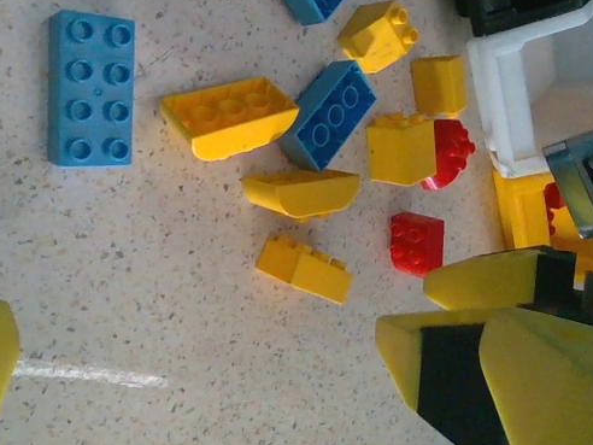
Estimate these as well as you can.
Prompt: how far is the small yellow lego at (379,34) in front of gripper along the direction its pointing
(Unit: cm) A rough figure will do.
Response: 22 cm.

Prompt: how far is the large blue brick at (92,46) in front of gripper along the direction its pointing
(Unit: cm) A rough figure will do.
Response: 12 cm.

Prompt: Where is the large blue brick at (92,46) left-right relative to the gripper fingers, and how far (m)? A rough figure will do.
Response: Left by 0.06 m.

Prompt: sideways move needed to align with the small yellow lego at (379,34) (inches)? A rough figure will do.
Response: Right by 3 in.

